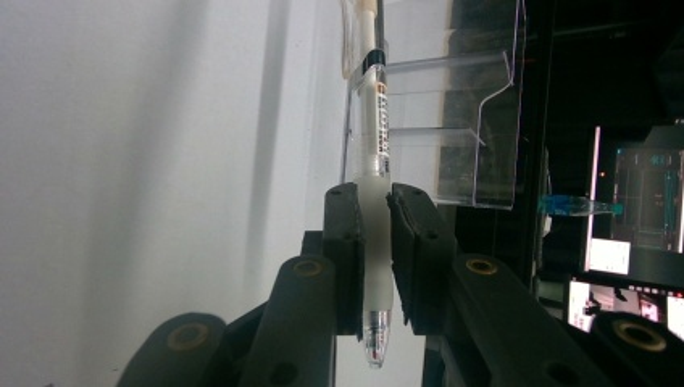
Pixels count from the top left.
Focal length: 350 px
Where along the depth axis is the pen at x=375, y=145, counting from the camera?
88 mm
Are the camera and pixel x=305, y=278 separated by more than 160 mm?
no
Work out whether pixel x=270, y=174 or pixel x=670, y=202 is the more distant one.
pixel x=670, y=202
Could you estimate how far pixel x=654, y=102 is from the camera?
1327 mm
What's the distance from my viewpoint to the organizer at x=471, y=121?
191 mm
